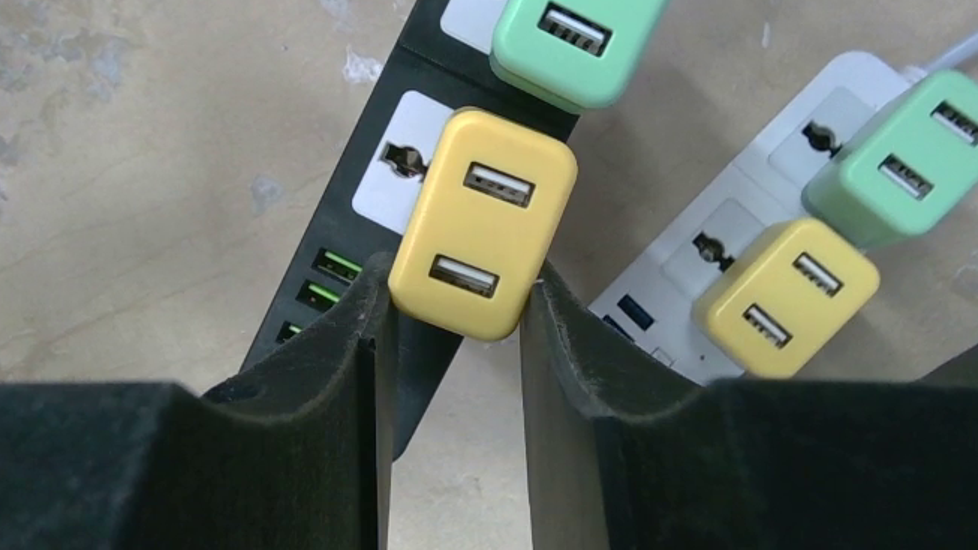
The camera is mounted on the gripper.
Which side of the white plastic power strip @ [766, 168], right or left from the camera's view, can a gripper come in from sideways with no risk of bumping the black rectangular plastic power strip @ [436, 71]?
Right.
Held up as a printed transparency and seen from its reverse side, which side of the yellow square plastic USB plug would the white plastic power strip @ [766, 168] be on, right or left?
Left.
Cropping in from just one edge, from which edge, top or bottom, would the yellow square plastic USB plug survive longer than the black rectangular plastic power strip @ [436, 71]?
Top.
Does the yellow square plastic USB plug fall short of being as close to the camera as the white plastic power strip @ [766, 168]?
No.
